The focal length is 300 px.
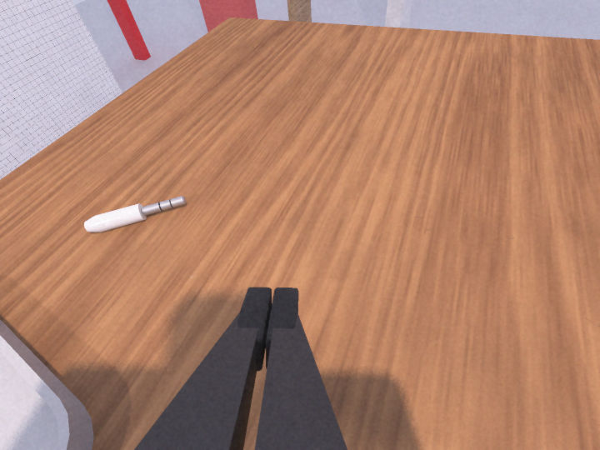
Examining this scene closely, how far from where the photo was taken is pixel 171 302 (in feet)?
0.57

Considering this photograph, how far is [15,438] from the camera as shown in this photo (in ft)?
0.45

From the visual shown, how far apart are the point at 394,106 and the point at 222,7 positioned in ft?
8.64

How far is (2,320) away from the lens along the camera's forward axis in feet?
0.58

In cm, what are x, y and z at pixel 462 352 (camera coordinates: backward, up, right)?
(-14.5, -6.1, 7.8)

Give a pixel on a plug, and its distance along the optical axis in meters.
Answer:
(129,215), 0.207 meters

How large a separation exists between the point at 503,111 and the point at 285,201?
0.679ft

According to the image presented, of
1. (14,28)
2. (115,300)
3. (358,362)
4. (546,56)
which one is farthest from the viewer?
(14,28)

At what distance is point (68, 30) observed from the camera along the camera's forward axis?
585 mm

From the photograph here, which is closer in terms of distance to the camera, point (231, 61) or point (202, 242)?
point (202, 242)

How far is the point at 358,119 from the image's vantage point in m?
0.27

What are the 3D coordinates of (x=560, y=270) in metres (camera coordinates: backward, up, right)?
(-0.167, -0.025, 0.143)

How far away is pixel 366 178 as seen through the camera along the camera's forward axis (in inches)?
8.82

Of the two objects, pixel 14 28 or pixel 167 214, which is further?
pixel 14 28

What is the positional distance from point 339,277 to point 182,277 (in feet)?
0.31

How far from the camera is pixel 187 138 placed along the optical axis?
275 mm

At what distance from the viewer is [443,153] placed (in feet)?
0.77

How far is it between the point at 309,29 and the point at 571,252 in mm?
394
